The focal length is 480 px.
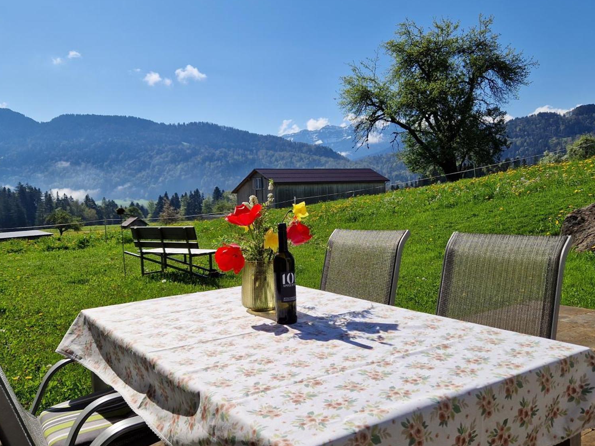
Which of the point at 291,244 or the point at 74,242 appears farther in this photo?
the point at 74,242

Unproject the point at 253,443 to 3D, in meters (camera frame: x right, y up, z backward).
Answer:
(-0.08, -0.42, -0.92)

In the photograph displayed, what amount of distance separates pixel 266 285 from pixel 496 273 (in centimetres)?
96

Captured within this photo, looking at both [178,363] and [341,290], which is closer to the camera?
[178,363]

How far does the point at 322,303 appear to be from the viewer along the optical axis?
6.96ft

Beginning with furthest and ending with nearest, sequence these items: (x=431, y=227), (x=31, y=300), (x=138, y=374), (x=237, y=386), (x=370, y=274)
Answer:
(x=431, y=227)
(x=31, y=300)
(x=370, y=274)
(x=138, y=374)
(x=237, y=386)

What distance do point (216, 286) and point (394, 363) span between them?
19.4 feet

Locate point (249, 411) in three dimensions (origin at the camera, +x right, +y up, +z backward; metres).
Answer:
(-0.10, -0.40, -1.01)

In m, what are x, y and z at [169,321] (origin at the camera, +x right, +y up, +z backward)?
(-0.51, -0.39, -1.90)

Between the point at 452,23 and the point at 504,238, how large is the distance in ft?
82.4

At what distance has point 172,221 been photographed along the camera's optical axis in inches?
859

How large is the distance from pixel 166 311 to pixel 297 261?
6375mm

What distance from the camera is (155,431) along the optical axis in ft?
4.27

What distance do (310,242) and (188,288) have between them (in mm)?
4144

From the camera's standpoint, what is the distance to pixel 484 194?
36.4 feet

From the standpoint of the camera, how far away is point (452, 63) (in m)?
24.0

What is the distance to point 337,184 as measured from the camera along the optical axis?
39.1 meters

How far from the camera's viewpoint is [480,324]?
6.34ft

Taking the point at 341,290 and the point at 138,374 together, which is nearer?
the point at 138,374

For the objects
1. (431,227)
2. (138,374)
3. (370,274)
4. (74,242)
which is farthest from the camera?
(74,242)

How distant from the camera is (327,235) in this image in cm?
1150

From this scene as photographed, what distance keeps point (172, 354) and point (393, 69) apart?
25253 mm

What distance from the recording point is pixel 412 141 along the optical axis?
2593 centimetres
